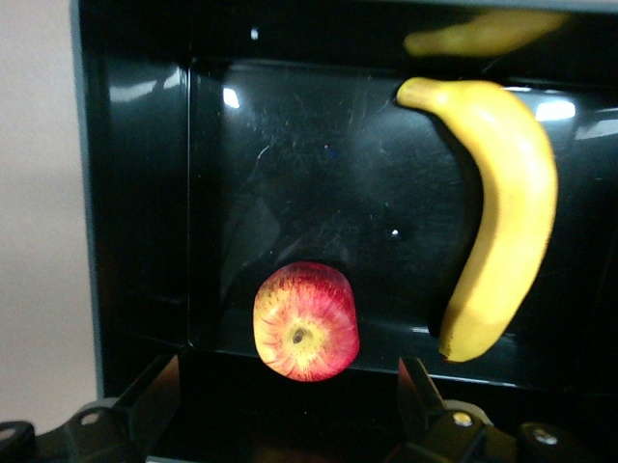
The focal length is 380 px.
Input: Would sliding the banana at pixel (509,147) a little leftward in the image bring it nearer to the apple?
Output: yes
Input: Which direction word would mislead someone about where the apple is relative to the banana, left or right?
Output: right
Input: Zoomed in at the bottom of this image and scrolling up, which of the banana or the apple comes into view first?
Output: the apple
